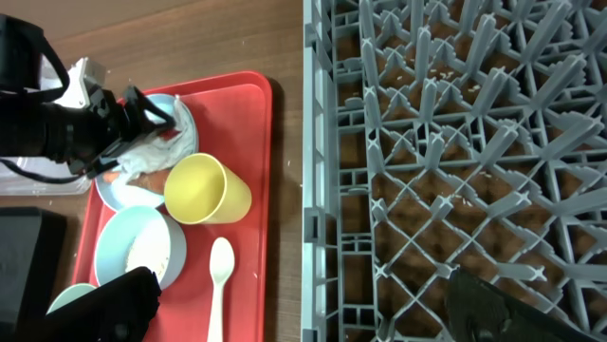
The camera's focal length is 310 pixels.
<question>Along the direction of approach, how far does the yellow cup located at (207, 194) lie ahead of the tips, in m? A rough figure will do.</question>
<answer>Estimated 0.25 m.</answer>
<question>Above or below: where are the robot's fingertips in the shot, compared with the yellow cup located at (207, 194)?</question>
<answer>In the shot, the robot's fingertips are below the yellow cup located at (207, 194).</answer>
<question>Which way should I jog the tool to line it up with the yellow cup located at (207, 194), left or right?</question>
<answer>Confirmed: left.</answer>
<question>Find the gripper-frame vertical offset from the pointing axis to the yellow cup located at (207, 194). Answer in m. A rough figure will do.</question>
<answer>The gripper should go 0.11 m down.</answer>
